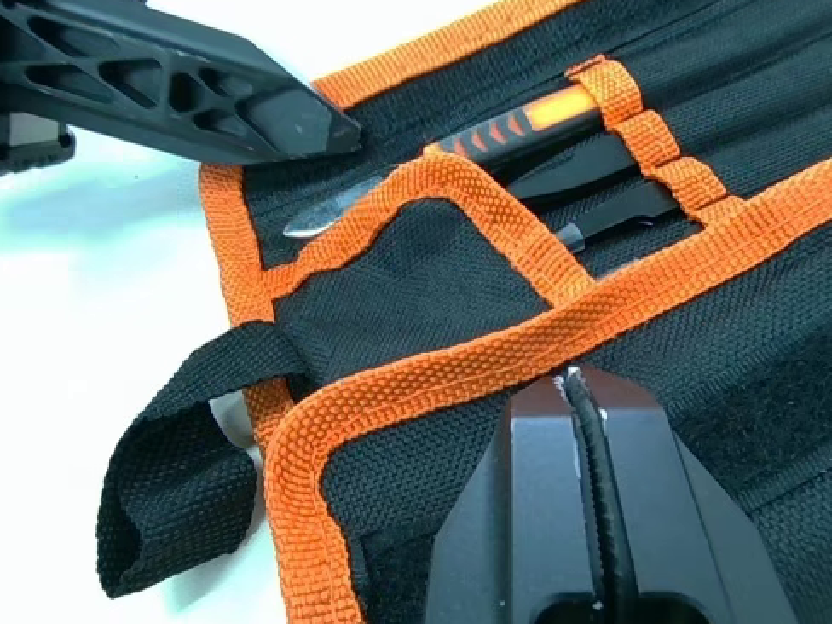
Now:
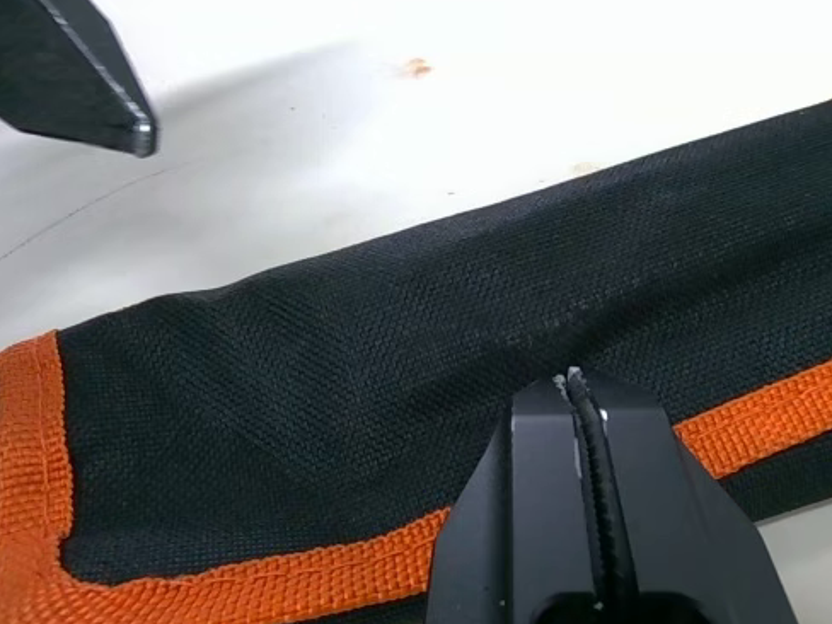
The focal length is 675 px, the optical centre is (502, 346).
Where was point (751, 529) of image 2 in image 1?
on the gripper
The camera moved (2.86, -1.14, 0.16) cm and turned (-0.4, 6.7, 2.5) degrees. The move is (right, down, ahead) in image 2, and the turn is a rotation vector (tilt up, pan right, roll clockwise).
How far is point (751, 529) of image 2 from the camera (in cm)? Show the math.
Same point in image 1: it moves with the camera, so can't triangulate
Estimated depth ≈ 6.5 cm
